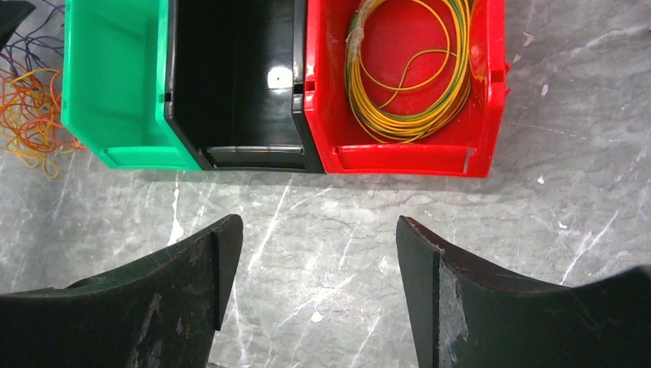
What's the z-distance of the surface at 562,203 from the camera? Tell me briefly.
Around 24.0 cm.

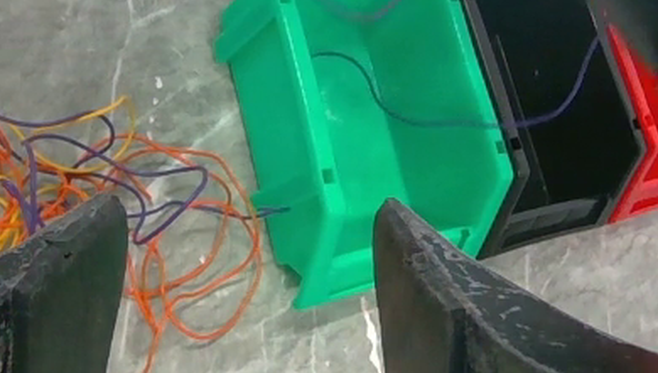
What's the z-distance of the surface at 495,227 from the camera? Tell me briefly.
Around 42.3 cm.

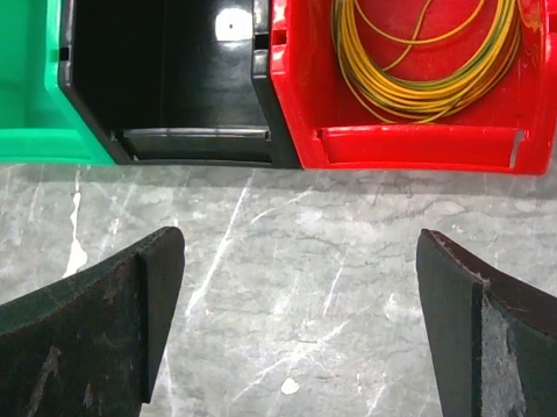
What's the z-distance of the surface at 306,228 from the camera? Tell me briefly.
Around 30.2 cm.

